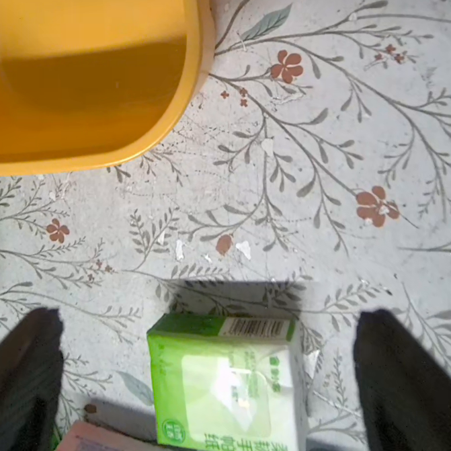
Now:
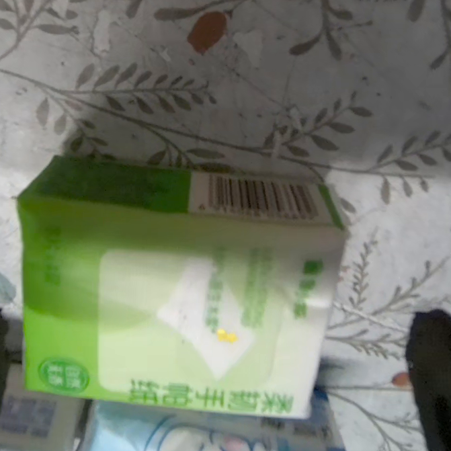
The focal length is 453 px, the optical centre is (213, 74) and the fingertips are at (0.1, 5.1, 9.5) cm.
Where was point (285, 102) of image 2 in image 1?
[267, 276]
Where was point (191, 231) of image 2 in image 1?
[220, 345]
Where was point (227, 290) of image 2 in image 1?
[238, 375]
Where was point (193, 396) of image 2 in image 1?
[236, 444]
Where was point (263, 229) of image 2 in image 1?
[252, 343]
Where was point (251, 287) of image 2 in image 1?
[249, 373]
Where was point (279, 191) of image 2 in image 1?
[267, 324]
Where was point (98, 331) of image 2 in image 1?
[185, 402]
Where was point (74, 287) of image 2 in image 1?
[172, 376]
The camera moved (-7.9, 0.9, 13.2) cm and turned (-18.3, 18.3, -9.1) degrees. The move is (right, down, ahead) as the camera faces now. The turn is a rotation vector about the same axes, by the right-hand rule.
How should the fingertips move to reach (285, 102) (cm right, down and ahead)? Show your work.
In image 1: (267, 276)
Lens distortion: small
With the camera's turn undone = (267, 276) rotated by (18.3, -18.3, 9.1) degrees = (102, 116)
Shift in x = 102 - 285 = -183 px
Pixels from centre = 102 - 213 = -111 px
Depth = (focal length * move right - pixels from centre * move ahead) / shift = (453 * (-7.9) - (-111) * 13.2) / (-183) = (-3578.7 - (-1465.2)) / (-183) = -2113.5 / (-183) = 11.5 cm
Right of the camera = (x - centre x) * depth / focal length = (285 - 213) * 11.5 / 453 = 1.8 cm
Down from the camera = (y - centre y) * depth / focal length = (102 - 74) * 11.5 / 453 = 0.7 cm
Offset = (right, down, depth) - fingertips = (1.8, 0.7, 11.5) - (0.1, 5.1, 9.5) = (1.7, -4.4, 2.0) cm
Is that point where the fingertips would close? no
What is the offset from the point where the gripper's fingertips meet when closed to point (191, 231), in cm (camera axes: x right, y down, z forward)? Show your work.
In image 1: (220, 345)
Lens distortion: small
With the camera's turn undone = (220, 345) rotated by (18.3, -18.3, 9.1) degrees = (49, 171)
Shift in x = 49 - 191 = -142 px
Pixels from centre = 49 - 213 = -164 px
Depth = (focal length * move right - pixels from centre * move ahead) / shift = (453 * (-7.9) - (-164) * 13.2) / (-142) = (-3578.7 - (-2164.8)) / (-142) = -1413.9 / (-142) = 10.0 cm
Right of the camera ≈ -0.5 cm
Down from the camera ≈ 3.2 cm
Offset = (right, down, depth) - fingertips = (-0.5, 3.2, 10.0) - (0.1, 5.1, 9.5) = (-0.6, -1.9, 0.5) cm
Is that point where the fingertips would close? maybe
